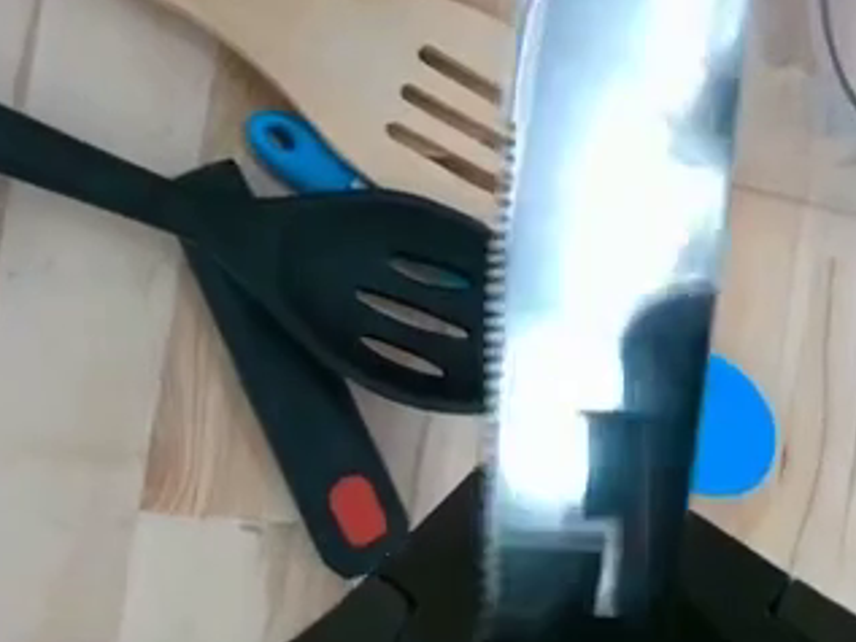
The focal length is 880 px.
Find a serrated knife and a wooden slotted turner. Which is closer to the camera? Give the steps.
Serrated knife: pixel (608, 254), depth ≈ 6.9 cm
Wooden slotted turner: pixel (384, 60), depth ≈ 24.2 cm
Compare the depths: 6.9 < 24.2
Answer: serrated knife
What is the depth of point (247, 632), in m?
0.251
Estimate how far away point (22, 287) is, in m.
0.223
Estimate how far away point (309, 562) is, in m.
0.257
